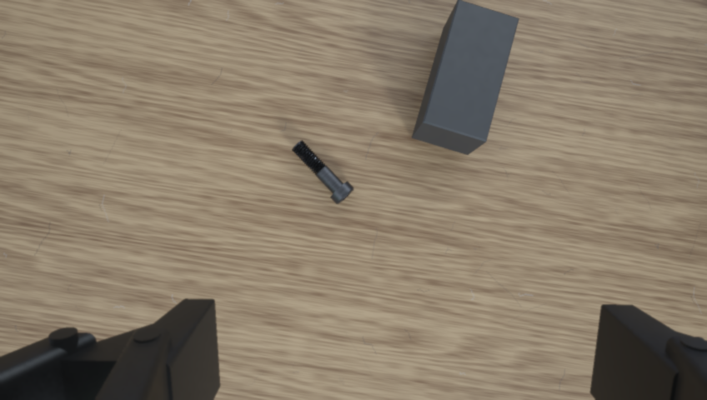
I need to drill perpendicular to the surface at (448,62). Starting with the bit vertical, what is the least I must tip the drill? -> ~0°
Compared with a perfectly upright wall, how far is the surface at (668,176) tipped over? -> ~90°
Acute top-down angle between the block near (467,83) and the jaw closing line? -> ~74°
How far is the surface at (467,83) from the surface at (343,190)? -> ~3.8 in
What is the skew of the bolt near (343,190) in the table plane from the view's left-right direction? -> ~47°
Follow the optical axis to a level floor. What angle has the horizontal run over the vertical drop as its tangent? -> ~7°
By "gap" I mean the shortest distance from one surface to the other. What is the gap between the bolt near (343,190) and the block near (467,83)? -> ~2.0 in
